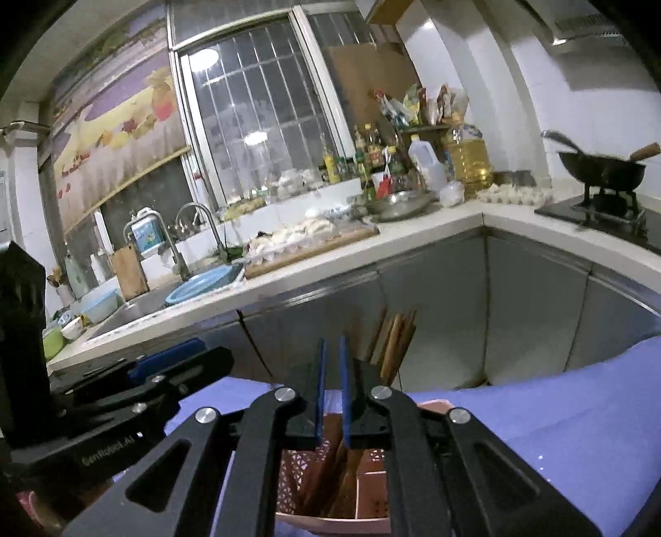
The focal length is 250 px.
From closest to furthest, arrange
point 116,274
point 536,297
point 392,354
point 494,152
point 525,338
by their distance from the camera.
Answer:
point 392,354 < point 536,297 < point 525,338 < point 494,152 < point 116,274

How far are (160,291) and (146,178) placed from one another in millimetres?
613

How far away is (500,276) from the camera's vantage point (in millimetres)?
658

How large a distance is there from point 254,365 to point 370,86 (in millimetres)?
1320

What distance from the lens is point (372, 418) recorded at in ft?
0.235

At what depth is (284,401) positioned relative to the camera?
7.4 cm

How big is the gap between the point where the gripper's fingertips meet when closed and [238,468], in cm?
8.6

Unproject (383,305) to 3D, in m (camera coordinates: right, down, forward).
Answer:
(0.136, 0.061, 0.685)

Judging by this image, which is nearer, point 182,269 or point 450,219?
point 450,219

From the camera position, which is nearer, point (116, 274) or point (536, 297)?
point (536, 297)

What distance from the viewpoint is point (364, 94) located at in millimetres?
993

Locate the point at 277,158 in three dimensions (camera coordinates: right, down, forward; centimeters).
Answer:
(-28.7, -64.7, 118.5)

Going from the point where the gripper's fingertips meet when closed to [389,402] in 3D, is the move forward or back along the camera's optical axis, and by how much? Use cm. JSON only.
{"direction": "back", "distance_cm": 5.5}

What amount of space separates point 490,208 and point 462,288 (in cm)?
26.9

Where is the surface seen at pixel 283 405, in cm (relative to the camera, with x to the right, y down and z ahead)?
(-1.6, 3.9, 7.2)

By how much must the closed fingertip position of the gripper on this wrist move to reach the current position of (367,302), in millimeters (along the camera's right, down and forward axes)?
(89, 15, 542)

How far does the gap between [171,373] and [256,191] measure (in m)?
1.194

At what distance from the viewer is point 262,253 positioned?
2.341 feet

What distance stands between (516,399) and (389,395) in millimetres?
306

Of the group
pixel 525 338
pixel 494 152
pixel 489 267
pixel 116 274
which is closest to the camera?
pixel 525 338

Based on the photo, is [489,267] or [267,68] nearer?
[489,267]

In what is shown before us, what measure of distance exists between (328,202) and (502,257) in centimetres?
73.7

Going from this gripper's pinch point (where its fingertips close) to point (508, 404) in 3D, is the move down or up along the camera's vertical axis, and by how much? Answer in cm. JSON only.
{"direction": "down", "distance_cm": 12.3}

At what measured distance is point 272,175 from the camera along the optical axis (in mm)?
1201

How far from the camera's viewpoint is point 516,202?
0.612m

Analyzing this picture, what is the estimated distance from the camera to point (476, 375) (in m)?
0.883

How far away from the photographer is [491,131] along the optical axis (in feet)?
2.575
